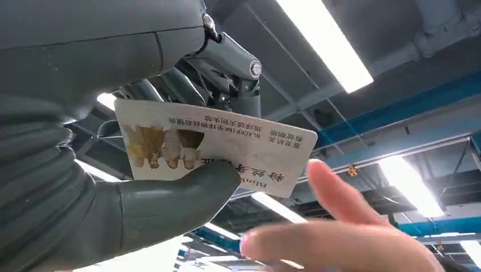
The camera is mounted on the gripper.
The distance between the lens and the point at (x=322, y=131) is 325 cm.
